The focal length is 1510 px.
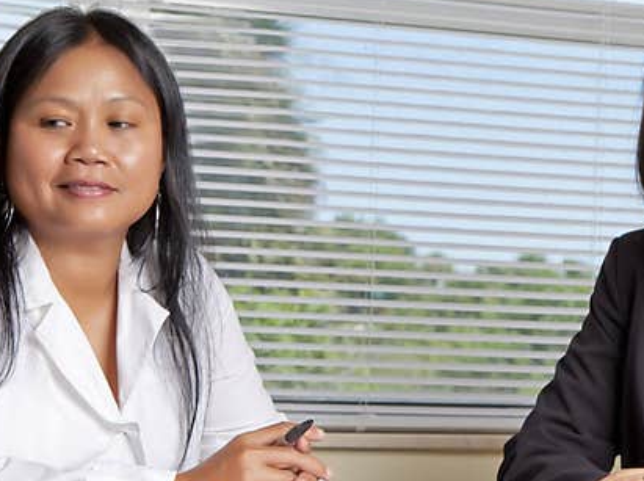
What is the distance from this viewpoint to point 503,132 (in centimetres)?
320

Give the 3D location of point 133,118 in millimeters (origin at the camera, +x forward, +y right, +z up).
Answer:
(2082, -256, 167)

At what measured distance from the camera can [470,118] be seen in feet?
10.5

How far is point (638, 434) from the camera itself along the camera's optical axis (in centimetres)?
198

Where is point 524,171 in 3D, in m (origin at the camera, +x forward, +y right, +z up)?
(3.20, 0.43, 0.15)

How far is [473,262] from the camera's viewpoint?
3167mm

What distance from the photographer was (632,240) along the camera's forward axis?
216cm

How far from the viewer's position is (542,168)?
3.21 meters

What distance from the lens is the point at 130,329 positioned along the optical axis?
202 cm

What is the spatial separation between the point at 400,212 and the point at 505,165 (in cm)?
25

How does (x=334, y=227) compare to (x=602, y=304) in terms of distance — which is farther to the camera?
(x=334, y=227)

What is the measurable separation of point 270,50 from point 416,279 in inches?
21.9

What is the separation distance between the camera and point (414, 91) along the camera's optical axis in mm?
3156

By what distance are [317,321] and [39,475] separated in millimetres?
1530

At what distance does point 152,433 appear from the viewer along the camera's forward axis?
197cm

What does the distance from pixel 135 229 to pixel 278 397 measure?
906 mm

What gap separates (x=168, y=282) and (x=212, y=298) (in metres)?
0.08

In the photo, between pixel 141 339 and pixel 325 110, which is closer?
pixel 141 339

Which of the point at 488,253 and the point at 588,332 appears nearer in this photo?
the point at 588,332

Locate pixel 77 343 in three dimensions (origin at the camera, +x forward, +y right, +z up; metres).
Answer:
(1.92, -0.31, -0.13)

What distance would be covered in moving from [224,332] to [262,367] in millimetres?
898
